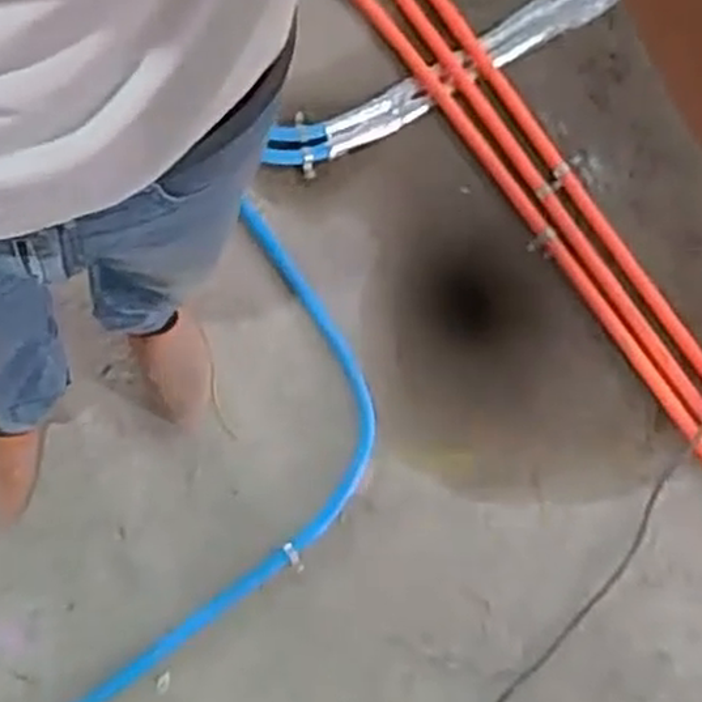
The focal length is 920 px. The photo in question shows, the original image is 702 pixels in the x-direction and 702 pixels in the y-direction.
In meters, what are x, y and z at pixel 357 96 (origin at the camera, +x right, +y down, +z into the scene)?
(0.003, -0.381, 1.385)

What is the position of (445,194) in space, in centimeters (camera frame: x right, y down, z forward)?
(13.0, -23.3, 139.4)

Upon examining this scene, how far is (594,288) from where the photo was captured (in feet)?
4.560

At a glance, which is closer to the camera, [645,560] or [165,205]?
[165,205]

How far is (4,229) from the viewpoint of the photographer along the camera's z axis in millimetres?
419

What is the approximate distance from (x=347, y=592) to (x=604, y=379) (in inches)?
18.50

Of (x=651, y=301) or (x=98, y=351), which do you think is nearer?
(x=98, y=351)

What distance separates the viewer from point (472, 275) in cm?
138.6

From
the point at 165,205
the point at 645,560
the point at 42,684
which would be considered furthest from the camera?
the point at 645,560

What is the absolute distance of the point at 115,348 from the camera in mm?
1251

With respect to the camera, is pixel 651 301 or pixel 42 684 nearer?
pixel 42 684

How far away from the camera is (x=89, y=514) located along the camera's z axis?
3.966 feet

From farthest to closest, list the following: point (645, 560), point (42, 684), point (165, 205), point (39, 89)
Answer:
1. point (645, 560)
2. point (42, 684)
3. point (165, 205)
4. point (39, 89)

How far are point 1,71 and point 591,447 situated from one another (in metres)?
1.172

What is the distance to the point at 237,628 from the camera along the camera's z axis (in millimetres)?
1245

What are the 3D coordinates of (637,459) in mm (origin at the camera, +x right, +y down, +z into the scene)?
(383, 148, 1350)

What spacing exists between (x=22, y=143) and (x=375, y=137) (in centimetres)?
109.3

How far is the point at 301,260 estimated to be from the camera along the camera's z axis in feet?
4.324

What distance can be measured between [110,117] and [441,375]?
40.99 inches

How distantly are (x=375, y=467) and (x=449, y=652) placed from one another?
0.258m

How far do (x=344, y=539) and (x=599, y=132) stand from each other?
0.696 m

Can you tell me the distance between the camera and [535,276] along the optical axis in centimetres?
139.6

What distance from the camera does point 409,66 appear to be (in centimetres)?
138.7
